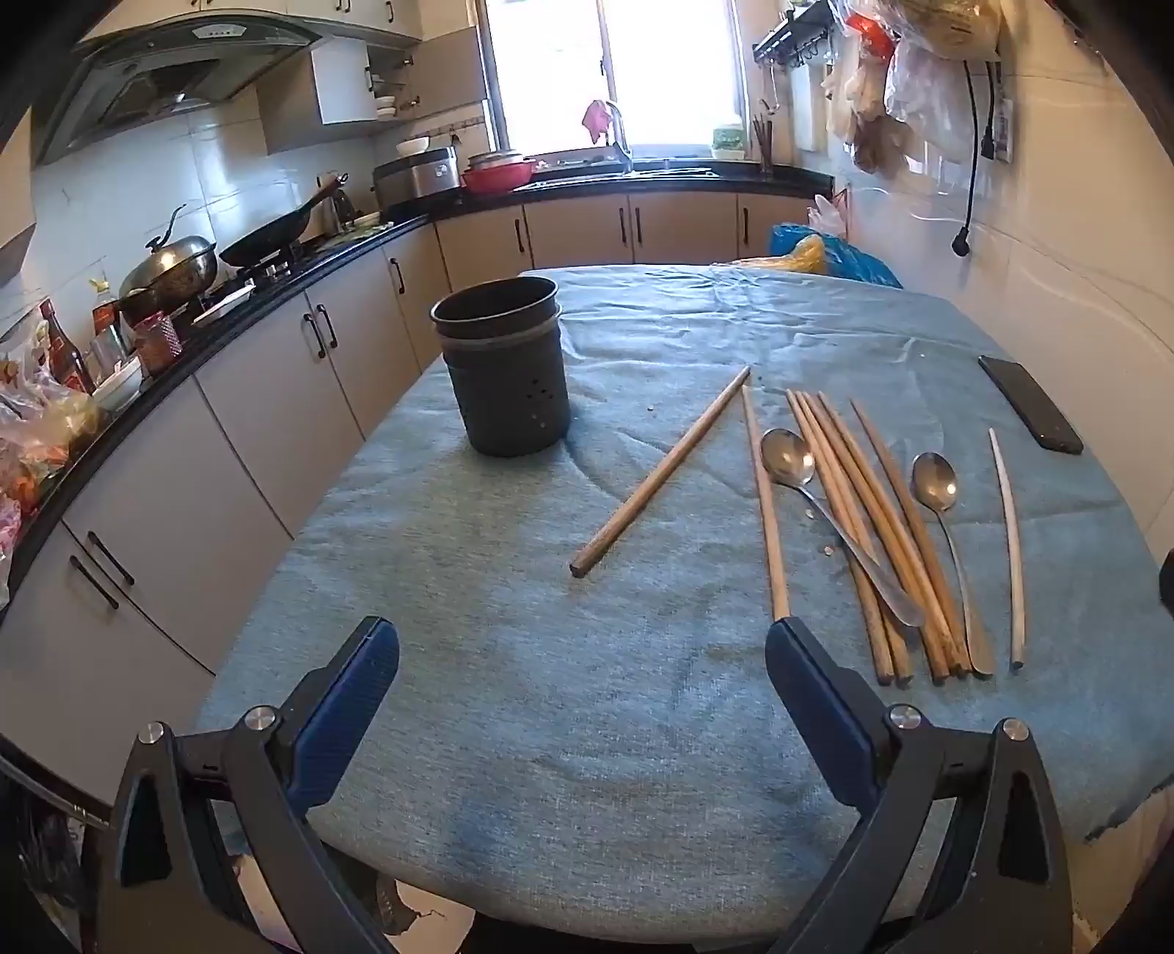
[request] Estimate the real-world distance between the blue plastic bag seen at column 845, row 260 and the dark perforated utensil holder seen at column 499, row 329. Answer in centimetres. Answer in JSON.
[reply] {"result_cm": 96.7}
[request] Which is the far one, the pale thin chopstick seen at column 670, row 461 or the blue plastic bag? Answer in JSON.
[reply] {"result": "blue plastic bag"}
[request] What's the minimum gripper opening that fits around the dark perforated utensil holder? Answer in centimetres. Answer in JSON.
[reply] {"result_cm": 7.1}
